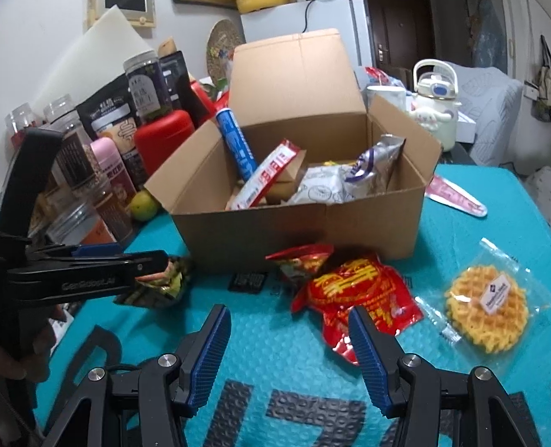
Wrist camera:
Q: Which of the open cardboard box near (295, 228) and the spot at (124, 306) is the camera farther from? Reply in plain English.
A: Looking at the open cardboard box near (295, 228) and the spot at (124, 306), the one further back is the spot at (124, 306).
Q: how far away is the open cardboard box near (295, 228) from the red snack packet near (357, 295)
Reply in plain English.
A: The red snack packet near (357, 295) and the open cardboard box near (295, 228) sit about 7.5 cm from each other.
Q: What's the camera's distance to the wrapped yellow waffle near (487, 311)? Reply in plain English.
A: The wrapped yellow waffle near (487, 311) appears at a camera distance of 14.0 cm.
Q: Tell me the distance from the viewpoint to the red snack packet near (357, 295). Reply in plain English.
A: The red snack packet near (357, 295) is at a depth of 18.3 cm.
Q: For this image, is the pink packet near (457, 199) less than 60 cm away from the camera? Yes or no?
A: Yes.
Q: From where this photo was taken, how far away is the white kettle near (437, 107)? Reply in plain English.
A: The depth of the white kettle near (437, 107) is 37.3 cm.
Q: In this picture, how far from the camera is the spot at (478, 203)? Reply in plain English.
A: The spot at (478, 203) appears at a camera distance of 26.3 cm.
